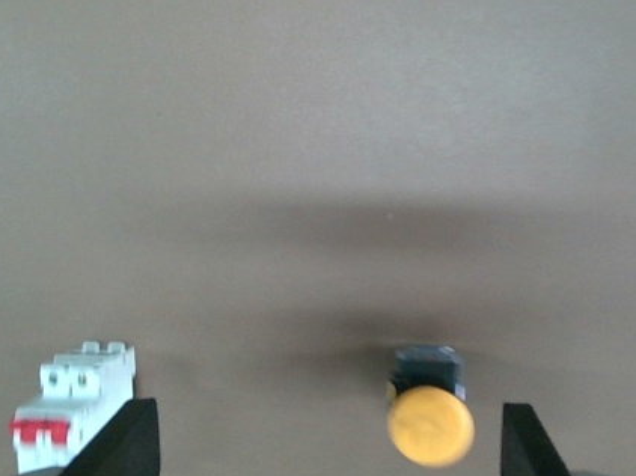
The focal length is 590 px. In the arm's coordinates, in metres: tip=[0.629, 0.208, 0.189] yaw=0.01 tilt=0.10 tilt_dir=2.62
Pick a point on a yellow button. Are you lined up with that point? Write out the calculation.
Yellow button: pixel (430, 414)
Where the gripper would land: (381, 284)
Gap right in the image ~ 0.028 m
Gap up in the image ~ -0.048 m
Image right, in the arm's axes = (cos(yaw), sin(yaw)) = (cos(0.01), sin(0.01)) = (1.000, 0.010)
Image up, in the arm's axes = (-sin(yaw), cos(yaw)) = (-0.010, 1.000)
Move = gap right * image right + gap up * image up = 0.028 * (1.000, 0.010) + (-0.048) * (-0.010, 1.000) = (0.028, -0.048) m
Goal = tip + move = (0.629, 0.208) + (0.028, -0.048) = (0.657, 0.160) m
Length of the move = sqrt(0.028**2 + (-0.048)**2) = 0.056 m
Lined up (within 0.02 m)? 0.056 >= 0.02, so no
